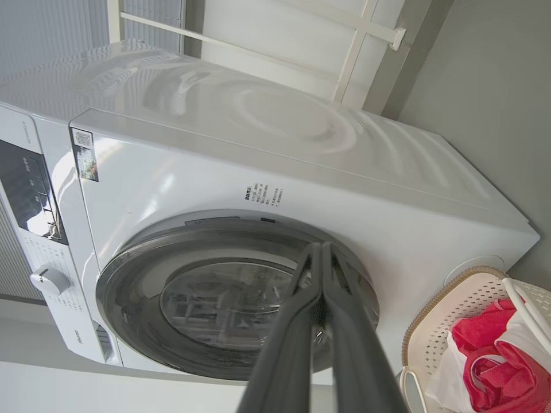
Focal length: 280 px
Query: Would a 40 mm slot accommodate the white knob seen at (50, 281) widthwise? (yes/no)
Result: No.
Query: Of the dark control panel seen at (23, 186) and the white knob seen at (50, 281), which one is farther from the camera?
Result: white knob
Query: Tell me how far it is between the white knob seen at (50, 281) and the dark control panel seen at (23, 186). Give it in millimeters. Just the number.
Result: 181
